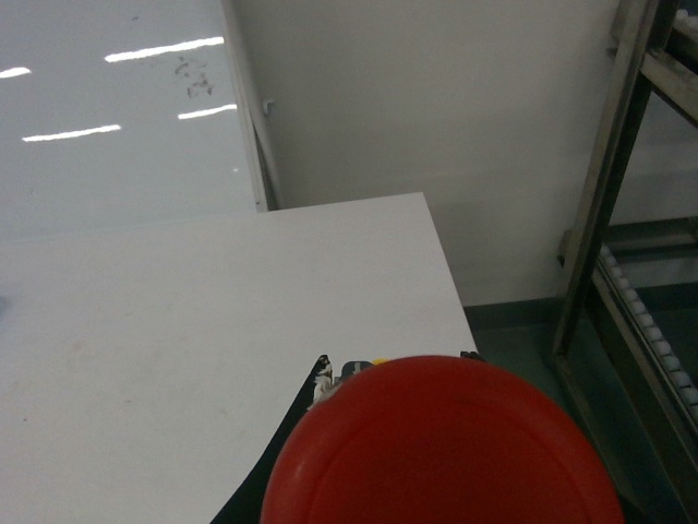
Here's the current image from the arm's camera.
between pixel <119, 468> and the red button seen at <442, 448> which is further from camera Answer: pixel <119, 468>
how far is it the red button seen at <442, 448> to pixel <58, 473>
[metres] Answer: 0.449
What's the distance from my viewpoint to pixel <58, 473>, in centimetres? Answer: 38.7
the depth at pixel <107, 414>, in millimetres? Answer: 428
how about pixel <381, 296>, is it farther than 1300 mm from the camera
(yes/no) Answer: no
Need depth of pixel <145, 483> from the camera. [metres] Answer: 0.371
